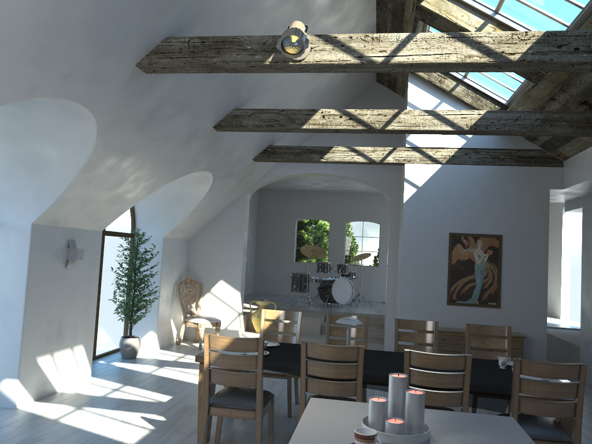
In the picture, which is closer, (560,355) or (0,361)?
(0,361)

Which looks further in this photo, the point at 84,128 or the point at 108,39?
the point at 84,128

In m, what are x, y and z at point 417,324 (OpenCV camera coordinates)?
(1.32, 1.11, 5.59)

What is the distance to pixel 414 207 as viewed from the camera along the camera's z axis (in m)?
7.59

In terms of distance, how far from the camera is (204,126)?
5.94m

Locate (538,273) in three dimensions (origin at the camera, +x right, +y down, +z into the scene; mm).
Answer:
(3430, 724, 7252)

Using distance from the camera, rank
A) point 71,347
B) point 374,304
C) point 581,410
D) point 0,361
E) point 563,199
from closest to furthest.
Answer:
point 581,410
point 0,361
point 71,347
point 563,199
point 374,304

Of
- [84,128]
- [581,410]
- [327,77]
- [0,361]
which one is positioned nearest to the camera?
[581,410]

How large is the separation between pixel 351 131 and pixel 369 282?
8.57 metres

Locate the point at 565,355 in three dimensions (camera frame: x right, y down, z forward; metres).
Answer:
(4.40, 2.18, 8.37)

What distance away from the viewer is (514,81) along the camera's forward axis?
22.0ft

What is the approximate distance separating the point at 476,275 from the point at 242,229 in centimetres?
409

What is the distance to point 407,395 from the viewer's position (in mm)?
2238

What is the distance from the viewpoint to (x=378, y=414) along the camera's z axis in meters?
2.22

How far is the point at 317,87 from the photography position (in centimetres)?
733

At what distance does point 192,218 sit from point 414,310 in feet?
12.5

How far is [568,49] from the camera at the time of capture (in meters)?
3.63

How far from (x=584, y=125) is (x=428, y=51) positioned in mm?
2679

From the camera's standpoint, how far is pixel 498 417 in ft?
8.44

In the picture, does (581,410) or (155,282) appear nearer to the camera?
(581,410)

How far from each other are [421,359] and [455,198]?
14.3 feet

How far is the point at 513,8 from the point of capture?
17.3 ft

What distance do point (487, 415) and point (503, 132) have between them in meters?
3.81
